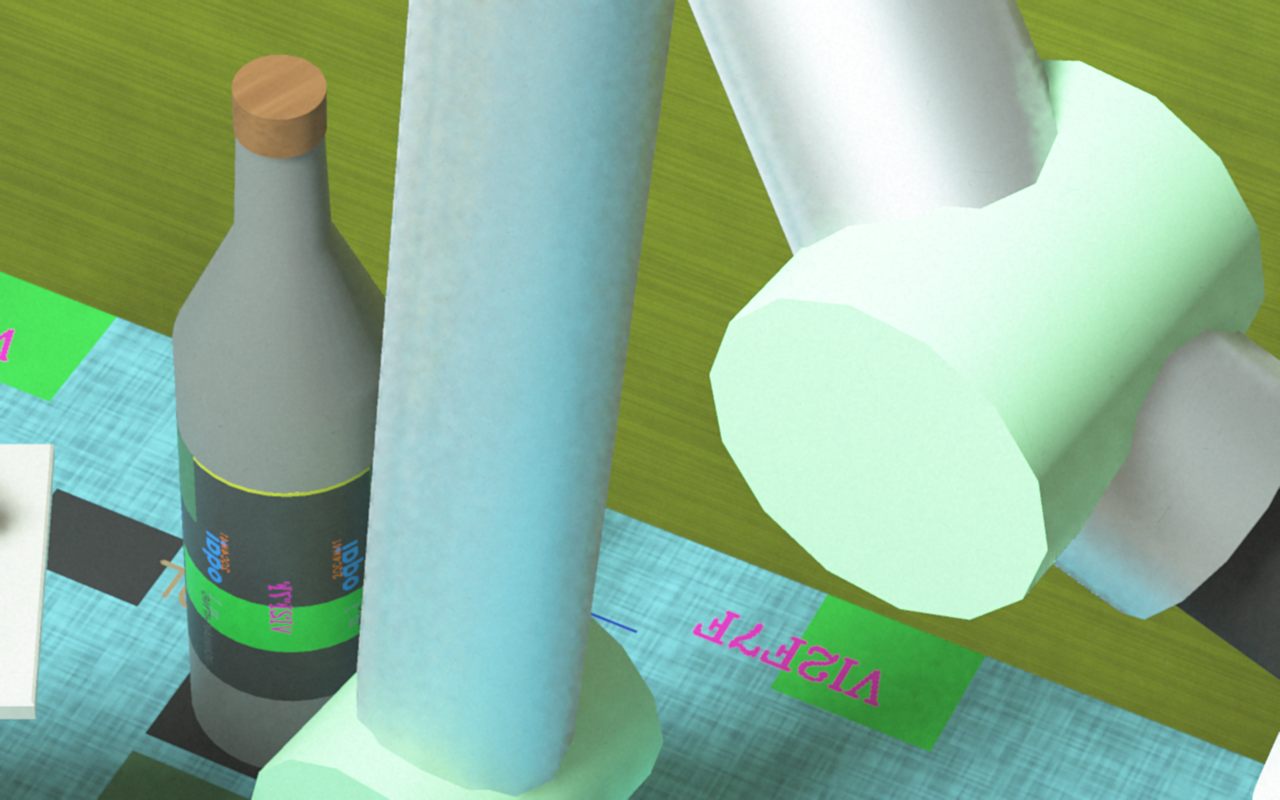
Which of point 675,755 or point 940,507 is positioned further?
point 675,755

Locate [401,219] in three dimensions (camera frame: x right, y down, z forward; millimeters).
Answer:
(-68, -51, 1337)

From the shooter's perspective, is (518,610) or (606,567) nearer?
(518,610)

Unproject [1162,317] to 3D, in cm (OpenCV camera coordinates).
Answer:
(12.3, -1.9, 111.3)

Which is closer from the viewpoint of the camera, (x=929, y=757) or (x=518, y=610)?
(x=518, y=610)

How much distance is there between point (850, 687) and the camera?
1725 mm

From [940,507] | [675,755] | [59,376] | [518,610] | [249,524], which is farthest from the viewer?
[59,376]

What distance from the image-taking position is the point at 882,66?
1.103 meters

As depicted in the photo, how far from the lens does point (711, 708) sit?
171.6cm

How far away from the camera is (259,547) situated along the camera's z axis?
5.251ft

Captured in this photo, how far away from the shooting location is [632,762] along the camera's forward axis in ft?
5.114

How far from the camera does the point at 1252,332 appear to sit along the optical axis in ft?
6.434

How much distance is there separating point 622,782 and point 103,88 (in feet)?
2.411

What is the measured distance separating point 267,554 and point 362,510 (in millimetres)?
36

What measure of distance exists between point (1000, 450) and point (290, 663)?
1.984ft

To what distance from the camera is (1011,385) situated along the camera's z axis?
1077 millimetres

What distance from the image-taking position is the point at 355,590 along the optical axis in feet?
5.342

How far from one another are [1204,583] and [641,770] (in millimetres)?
458

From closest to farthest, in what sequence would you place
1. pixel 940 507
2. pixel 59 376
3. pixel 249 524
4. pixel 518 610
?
1. pixel 940 507
2. pixel 518 610
3. pixel 249 524
4. pixel 59 376

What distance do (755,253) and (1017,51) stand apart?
37.35 inches

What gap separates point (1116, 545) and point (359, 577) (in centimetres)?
54.2

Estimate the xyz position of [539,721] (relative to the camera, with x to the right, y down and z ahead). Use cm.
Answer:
(-3.2, 10.2, 149.2)

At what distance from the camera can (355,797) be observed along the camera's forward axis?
1.505 m
